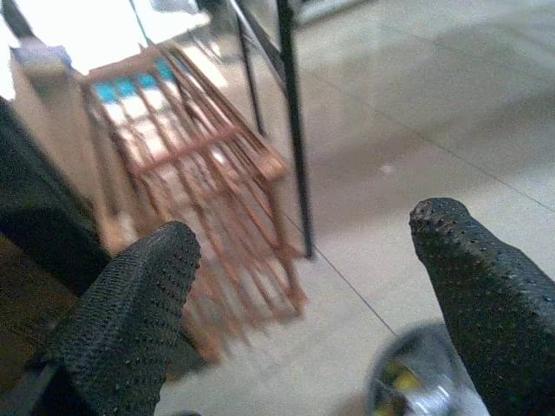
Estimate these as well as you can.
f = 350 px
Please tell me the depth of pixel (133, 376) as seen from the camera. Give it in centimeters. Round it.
6 cm.
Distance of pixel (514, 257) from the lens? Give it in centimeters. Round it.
7 cm.
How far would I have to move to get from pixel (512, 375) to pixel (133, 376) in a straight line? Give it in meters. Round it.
0.07 m.
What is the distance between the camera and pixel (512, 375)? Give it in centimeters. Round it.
6 cm.
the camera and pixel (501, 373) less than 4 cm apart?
No.
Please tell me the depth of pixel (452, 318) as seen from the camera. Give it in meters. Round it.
0.08 m.
